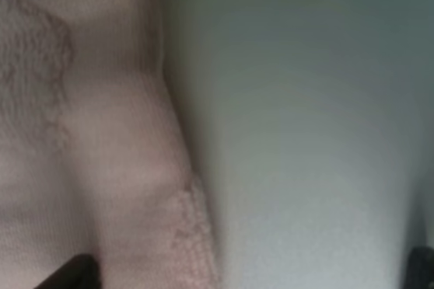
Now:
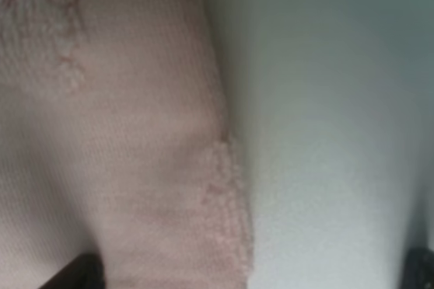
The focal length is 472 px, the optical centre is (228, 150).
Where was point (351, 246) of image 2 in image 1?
[310, 287]
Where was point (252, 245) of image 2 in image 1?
[220, 285]
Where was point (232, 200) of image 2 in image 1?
[199, 243]
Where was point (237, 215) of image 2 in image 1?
[204, 257]
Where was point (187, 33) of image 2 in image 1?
[150, 100]
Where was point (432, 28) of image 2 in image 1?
[360, 90]
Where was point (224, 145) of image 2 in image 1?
[187, 194]
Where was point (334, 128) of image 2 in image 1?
[284, 178]
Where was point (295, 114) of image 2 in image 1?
[249, 166]
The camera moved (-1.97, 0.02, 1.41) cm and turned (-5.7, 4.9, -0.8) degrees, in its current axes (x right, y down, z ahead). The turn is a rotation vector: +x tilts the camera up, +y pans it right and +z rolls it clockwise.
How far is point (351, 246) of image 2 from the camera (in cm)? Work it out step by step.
In image 1: (310, 287)
Lens distortion: small
With the camera's turn undone = (310, 287) rotated by (5.7, -4.9, 0.8) degrees = (266, 237)
Parallax in x = 266 − 351 = -85 px
Pixels from centre = 266 − 228 = 38 px
Depth = (focal length × move right − pixels from centre × move ahead) ÷ parallax = (472 × (-1.97) − 38 × 1.41) ÷ (-85) = (-929.84 − 53.58) ÷ (-85) = -983.42 ÷ (-85) = 11.6 cm
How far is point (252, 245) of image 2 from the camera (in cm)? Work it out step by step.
In image 1: (220, 285)
Lens distortion: small
With the camera's turn undone = (220, 285) rotated by (5.7, -4.9, 0.8) degrees = (179, 236)
Parallax in x = 179 − 252 = -73 px
Pixels from centre = 179 − 228 = -49 px
Depth = (focal length × move right − pixels from centre × move ahead) ÷ parallax = (472 × (-1.97) − (-49) × 1.41) ÷ (-73) = (-929.84 − (-69.09)) ÷ (-73) = -860.75 ÷ (-73) = 11.8 cm
